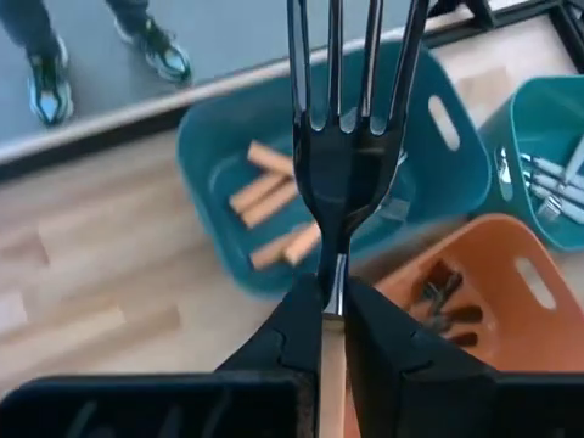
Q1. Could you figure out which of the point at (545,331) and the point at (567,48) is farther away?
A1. The point at (567,48).

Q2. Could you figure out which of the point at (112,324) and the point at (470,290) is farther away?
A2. The point at (470,290).

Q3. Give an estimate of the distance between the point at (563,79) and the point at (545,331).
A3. 0.269 meters.

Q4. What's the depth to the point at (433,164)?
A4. 0.447 meters.

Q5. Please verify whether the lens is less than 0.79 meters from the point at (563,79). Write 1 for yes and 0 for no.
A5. 1

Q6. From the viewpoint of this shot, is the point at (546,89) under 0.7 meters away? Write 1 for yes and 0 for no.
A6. 1

